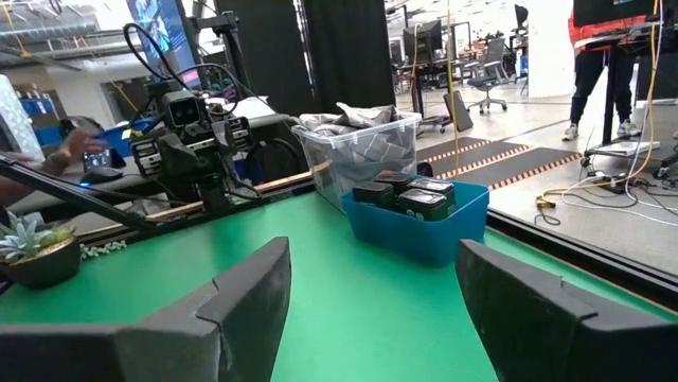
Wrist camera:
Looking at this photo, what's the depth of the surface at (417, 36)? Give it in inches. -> roughly 168.7 in
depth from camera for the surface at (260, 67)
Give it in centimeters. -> roughly 205.1 cm
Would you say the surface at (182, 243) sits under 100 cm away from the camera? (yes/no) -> yes
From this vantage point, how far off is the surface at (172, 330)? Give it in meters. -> roughly 0.046 m
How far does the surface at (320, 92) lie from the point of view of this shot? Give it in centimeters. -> roughly 230.0 cm
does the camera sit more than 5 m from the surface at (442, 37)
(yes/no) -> no
